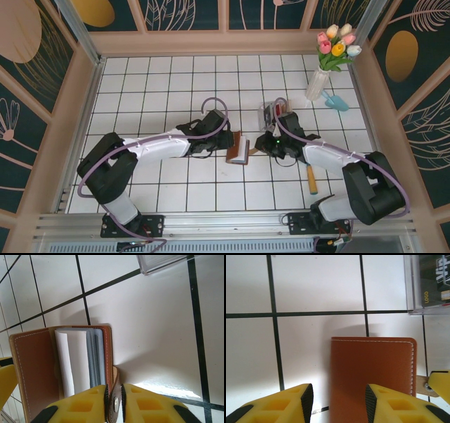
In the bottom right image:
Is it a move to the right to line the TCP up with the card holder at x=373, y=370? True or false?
True.

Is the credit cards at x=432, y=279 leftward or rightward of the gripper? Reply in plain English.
The side of the gripper that the credit cards at x=432, y=279 is on is the right.

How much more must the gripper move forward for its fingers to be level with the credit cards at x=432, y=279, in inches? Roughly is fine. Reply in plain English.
Moving straight along its axis, the tool tip reaches the level of the credit cards at x=432, y=279 after 5 inches.

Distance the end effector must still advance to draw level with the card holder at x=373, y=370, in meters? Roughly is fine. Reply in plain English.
In the gripper's forward direction, the gap from the tips to the card holder at x=373, y=370 measures 0.02 meters.

